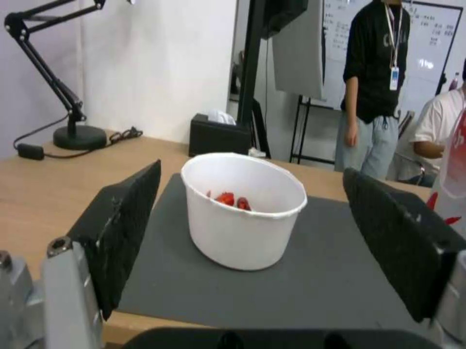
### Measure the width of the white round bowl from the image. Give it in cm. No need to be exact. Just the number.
19

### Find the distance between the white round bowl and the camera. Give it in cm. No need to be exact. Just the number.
37

